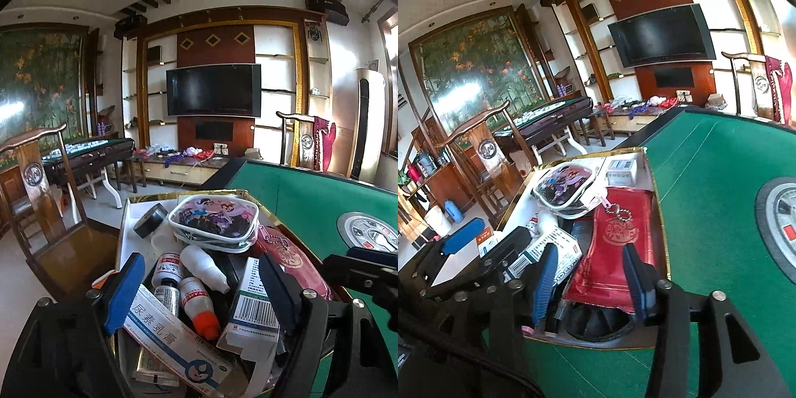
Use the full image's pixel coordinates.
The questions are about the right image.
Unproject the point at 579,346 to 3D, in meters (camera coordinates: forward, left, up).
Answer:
(0.116, 0.012, -0.117)

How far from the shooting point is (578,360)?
132mm

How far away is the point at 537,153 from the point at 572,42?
1985 mm

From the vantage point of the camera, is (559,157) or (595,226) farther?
(559,157)

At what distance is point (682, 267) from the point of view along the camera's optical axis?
18.3 cm

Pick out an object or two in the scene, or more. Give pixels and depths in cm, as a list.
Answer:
- red pouch (616,245): 17.0 cm
- small white box (621,172): 29.3 cm
- green felt table (720,172): 28.0 cm

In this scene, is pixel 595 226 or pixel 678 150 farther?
pixel 678 150

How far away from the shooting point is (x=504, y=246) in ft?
0.400

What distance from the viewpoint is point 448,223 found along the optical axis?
192.8 centimetres

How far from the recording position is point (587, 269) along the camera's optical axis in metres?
0.155

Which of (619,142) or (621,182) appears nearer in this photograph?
(621,182)

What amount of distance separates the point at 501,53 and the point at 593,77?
1.563 meters

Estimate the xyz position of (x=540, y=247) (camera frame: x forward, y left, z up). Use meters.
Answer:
(0.159, 0.050, -0.043)

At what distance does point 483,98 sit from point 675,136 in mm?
2860

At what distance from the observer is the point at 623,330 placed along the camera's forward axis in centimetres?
13.1

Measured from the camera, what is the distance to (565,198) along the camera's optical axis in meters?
0.199

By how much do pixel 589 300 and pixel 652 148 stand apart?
0.361m

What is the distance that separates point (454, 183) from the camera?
201.3cm
